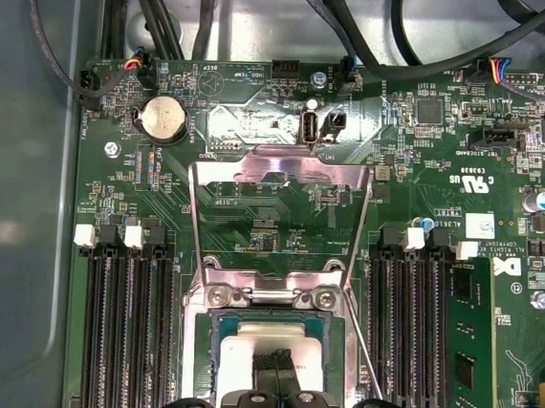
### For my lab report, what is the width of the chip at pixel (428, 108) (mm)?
12

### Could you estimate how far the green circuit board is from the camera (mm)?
171

